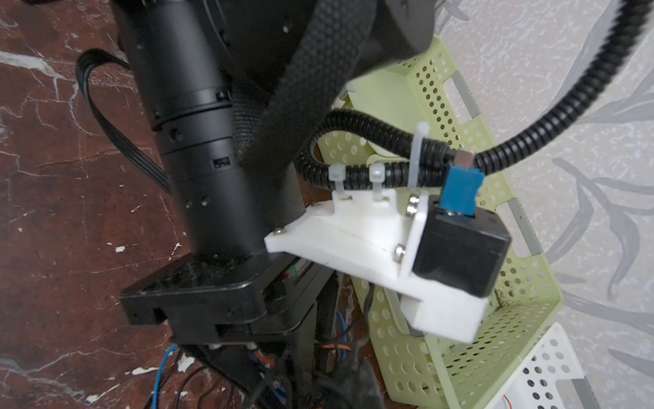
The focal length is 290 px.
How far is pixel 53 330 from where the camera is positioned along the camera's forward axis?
18.0cm

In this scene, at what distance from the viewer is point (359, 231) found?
0.375ft

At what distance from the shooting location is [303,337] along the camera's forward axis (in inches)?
4.95

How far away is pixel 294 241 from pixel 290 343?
0.125 ft

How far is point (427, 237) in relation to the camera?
10.2cm

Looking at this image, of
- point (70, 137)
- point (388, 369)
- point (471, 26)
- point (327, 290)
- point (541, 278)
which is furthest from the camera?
point (471, 26)

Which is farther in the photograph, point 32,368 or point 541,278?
point 541,278

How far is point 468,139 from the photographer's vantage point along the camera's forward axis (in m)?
0.467

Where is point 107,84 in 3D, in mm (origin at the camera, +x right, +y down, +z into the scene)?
(-172, -88, 247)

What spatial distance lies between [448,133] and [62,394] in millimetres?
517

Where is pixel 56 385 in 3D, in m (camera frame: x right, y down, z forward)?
(-0.146, 0.092, 0.173)

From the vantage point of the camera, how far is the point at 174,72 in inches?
4.35

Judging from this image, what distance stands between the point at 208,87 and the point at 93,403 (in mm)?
182

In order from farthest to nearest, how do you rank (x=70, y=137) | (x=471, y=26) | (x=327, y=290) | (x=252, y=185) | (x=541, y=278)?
(x=471, y=26), (x=541, y=278), (x=70, y=137), (x=327, y=290), (x=252, y=185)

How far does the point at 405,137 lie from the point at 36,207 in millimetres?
228

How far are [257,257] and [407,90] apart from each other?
18.82 inches

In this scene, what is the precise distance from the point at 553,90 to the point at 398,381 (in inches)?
20.16

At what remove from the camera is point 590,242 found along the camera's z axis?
1.381ft

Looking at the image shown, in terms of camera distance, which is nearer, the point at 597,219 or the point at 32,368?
the point at 32,368

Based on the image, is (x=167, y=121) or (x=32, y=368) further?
(x=32, y=368)

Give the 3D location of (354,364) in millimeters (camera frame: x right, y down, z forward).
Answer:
(25, 133, 261)

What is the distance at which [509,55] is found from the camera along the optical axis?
0.539 m

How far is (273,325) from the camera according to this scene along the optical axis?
115mm
